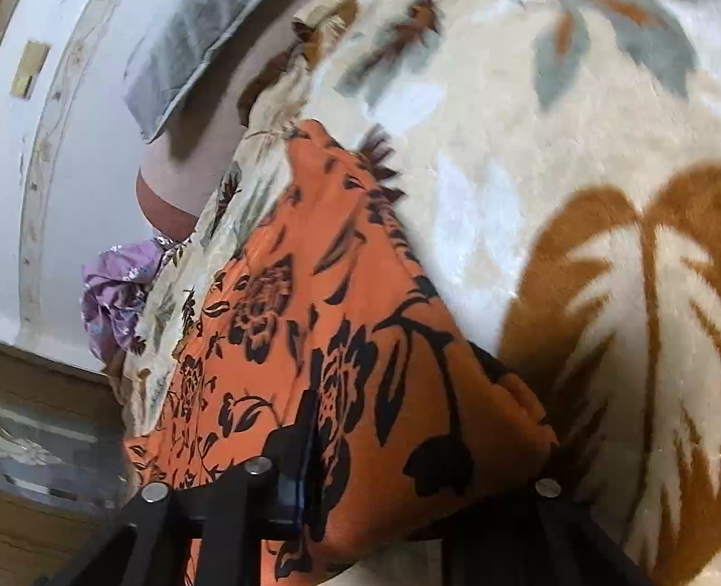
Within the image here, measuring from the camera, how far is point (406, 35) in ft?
0.627

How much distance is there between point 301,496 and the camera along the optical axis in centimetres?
7.0

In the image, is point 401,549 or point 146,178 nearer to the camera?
point 401,549

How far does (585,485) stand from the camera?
2.49 inches

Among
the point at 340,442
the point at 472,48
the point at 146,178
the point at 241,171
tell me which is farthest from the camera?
the point at 146,178

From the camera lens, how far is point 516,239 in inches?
3.99

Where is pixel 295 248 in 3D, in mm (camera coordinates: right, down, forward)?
(-36, -25, 187)

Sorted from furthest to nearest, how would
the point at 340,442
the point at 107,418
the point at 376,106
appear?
1. the point at 107,418
2. the point at 376,106
3. the point at 340,442

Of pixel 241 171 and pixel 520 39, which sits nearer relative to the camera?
pixel 520 39

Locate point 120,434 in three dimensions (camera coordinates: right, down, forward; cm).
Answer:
(-90.3, 52.7, 96.5)

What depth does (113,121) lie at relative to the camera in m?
0.585

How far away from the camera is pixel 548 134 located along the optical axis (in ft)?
0.321

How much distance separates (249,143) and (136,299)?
1.542 ft

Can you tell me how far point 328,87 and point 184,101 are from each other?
0.298 metres

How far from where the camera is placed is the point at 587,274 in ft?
0.264

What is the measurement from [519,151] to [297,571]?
16.1cm

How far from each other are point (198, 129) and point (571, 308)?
1.795ft

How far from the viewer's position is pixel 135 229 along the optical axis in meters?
0.772

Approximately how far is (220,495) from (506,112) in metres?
0.160

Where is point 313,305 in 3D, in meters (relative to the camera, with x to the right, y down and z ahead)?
(-0.021, 0.005, 0.148)

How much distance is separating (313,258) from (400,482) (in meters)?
0.119

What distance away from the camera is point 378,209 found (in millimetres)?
143

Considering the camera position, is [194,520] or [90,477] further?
[90,477]
